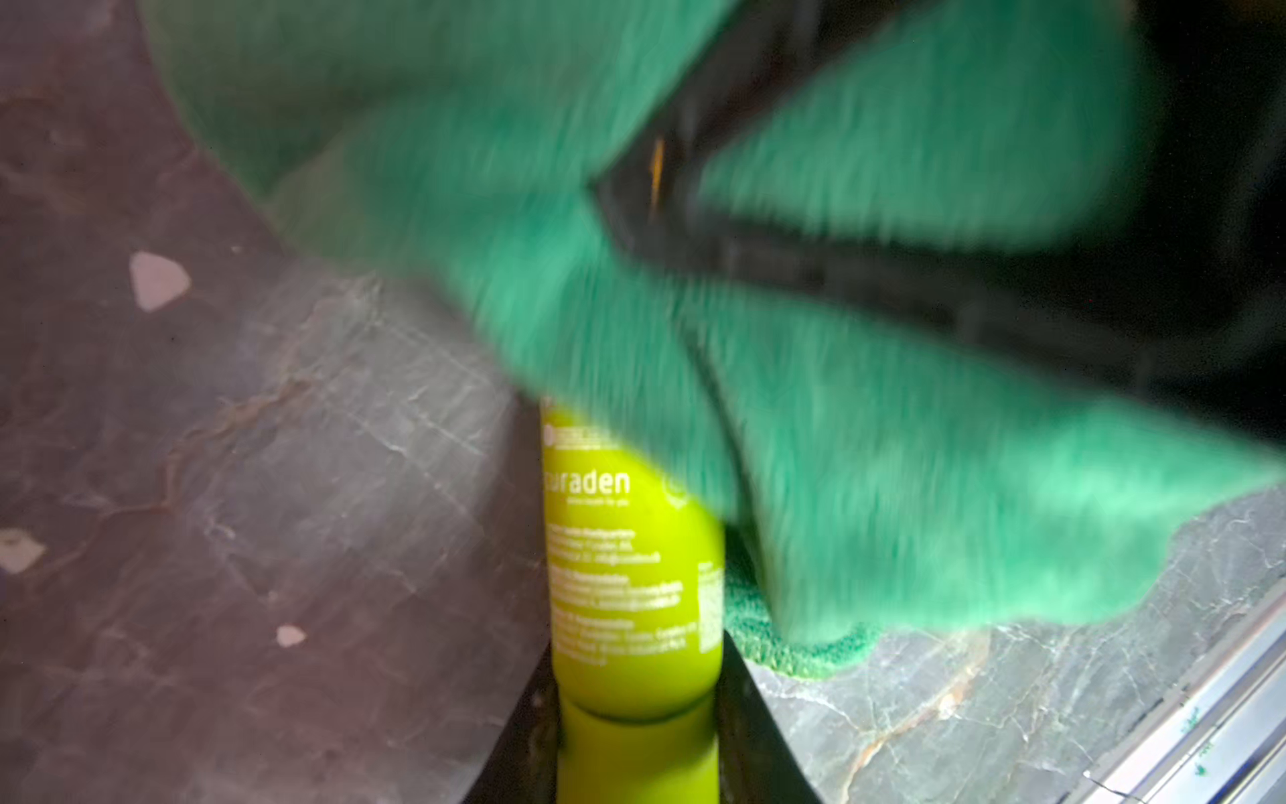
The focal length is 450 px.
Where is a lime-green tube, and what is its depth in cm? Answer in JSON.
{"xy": [631, 537], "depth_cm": 7.3}
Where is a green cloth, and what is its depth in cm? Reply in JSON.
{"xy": [1038, 487], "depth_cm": 6.7}
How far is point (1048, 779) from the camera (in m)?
0.134
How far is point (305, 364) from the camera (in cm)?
8.2
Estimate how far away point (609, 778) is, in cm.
7.4
